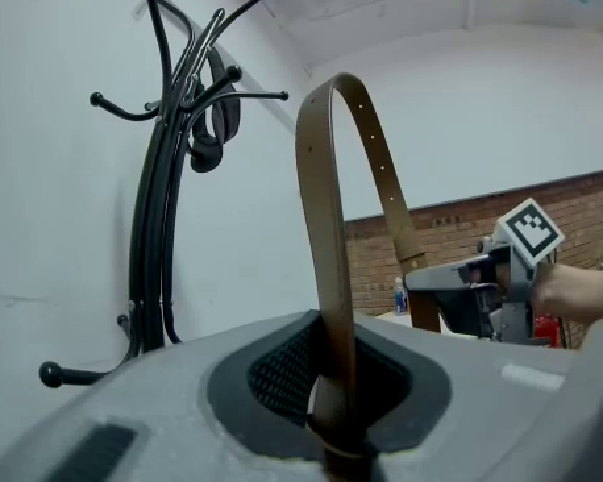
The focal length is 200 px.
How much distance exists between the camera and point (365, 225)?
1465 mm

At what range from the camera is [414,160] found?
1207 mm

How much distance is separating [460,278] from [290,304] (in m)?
1.04

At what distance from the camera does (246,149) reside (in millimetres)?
943

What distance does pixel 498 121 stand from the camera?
90.2 cm

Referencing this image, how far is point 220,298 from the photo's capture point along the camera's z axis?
739mm

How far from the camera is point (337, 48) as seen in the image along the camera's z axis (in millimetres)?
1464

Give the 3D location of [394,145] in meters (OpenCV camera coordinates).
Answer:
(0.687, -0.706, 1.273)

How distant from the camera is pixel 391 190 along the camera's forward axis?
232 millimetres

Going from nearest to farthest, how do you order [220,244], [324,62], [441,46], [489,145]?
[220,244]
[489,145]
[441,46]
[324,62]

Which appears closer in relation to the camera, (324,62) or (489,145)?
(489,145)

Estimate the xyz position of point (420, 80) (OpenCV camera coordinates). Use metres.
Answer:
(0.992, -1.344, 1.179)

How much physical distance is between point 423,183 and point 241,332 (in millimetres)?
1454

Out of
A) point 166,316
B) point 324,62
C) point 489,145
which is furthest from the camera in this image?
point 324,62

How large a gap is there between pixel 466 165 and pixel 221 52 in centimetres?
165.9

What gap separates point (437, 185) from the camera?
3.720 feet

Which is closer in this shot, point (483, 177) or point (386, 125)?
point (483, 177)

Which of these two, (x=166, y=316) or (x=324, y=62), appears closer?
(x=166, y=316)

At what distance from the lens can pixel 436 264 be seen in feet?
3.98

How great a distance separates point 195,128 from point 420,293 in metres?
0.55

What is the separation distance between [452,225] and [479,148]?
613 mm

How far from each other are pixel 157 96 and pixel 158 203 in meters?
0.63

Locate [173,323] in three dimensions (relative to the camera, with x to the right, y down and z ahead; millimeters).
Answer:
(-169, 111, 237)
